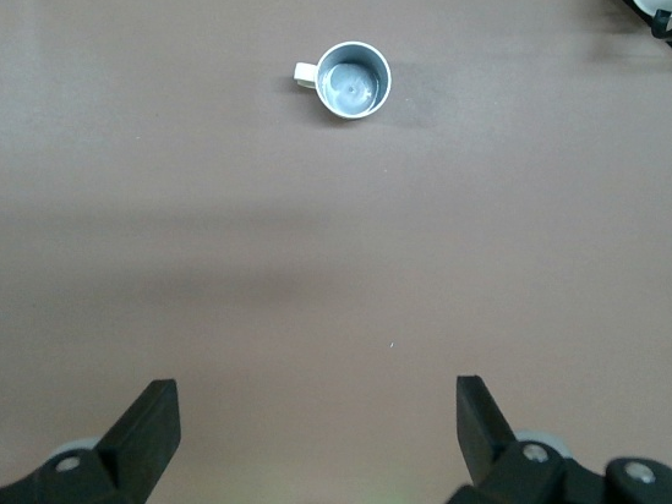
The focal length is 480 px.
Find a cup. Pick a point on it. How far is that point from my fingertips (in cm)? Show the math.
Where the fingertips would meet: at (319, 384), depth: about 16.4 cm
Cup: at (351, 76), depth: about 59.6 cm
Forward = object depth - fingertip depth = 59.6 - 16.4 = 43.2 cm
Right of the fingertips: about 1.2 cm
Down from the fingertips: about -23.1 cm
Total distance = sqrt(forward^2 + right^2 + down^2) = sqrt(43.2^2 + 1.2^2 + (-23.1)^2) = 49.0 cm
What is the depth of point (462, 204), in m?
0.63
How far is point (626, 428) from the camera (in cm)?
67.7
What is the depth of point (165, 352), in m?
0.66
